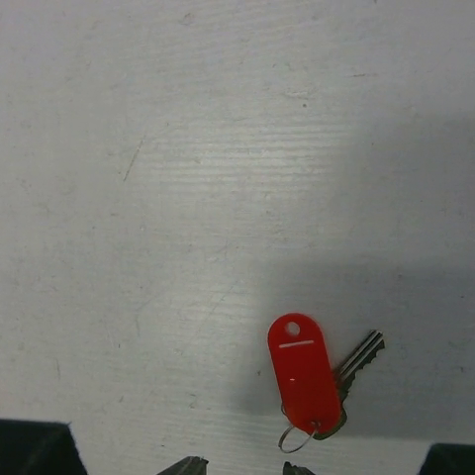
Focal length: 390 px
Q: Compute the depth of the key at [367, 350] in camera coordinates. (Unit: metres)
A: Estimated at 0.141 metres.
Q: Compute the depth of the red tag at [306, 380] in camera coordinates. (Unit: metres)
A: Estimated at 0.140 metres.
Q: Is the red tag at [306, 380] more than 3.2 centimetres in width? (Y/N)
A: N
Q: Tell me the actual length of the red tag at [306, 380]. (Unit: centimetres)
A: I'd guess 4.4 centimetres.
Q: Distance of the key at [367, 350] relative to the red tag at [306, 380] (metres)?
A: ~0.025 metres
